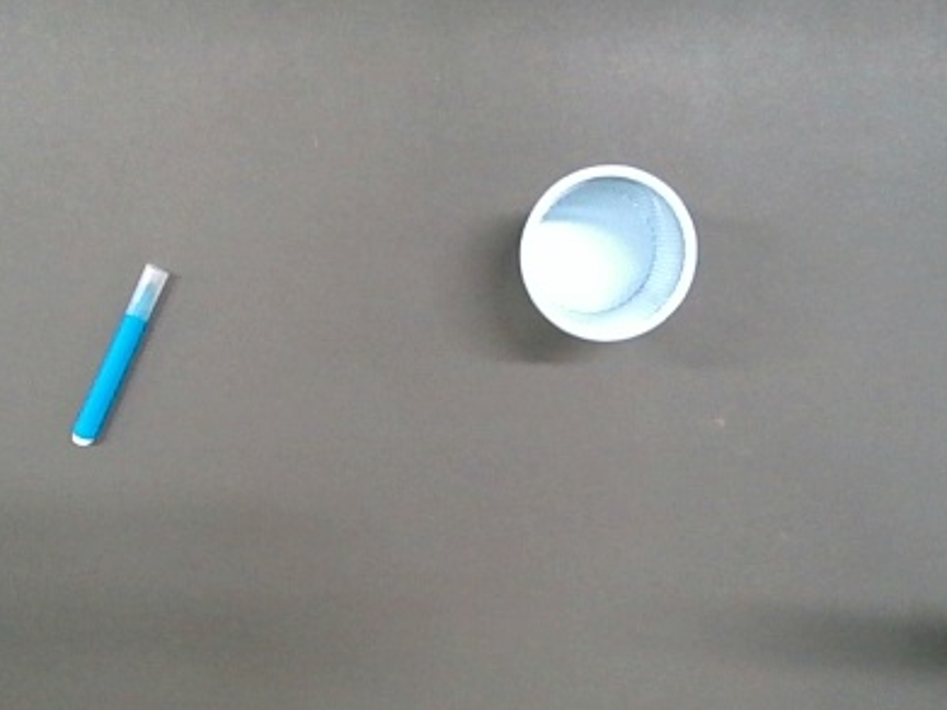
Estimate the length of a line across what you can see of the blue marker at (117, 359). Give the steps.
Physical span ≈ 13.1 cm
Endpoints: (80, 443), (159, 269)
Span in pixels = √((159 - 80)² + (443 - 269)²) = 191 px
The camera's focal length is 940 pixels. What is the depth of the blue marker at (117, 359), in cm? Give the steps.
Depth = focal length × physical span / span in pixels = 940 × 13.1 / 191 = 64.5 cm
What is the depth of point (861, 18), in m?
0.537
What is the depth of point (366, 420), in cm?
62.0
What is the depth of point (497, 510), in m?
0.623
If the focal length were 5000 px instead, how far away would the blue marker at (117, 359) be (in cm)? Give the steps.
Depth = focal length × physical span / span in pixels = 5000 × 13.1 / 191 = 342.9 cm
